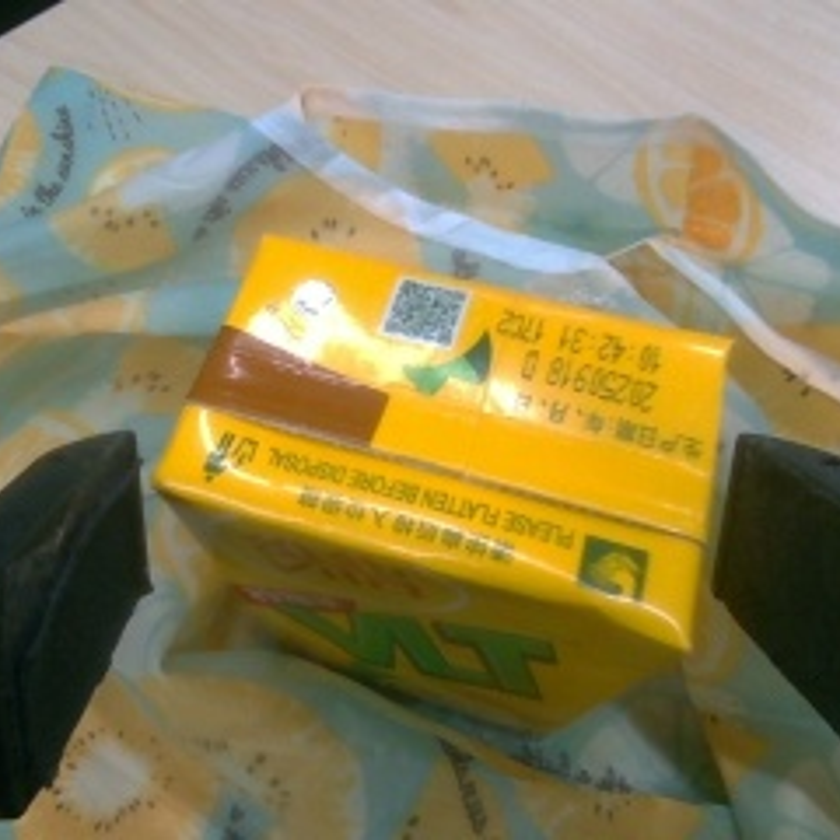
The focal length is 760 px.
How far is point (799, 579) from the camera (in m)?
0.082
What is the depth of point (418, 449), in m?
0.090
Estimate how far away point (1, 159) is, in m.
0.201
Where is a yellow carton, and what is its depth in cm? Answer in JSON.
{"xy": [435, 470], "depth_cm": 8.9}
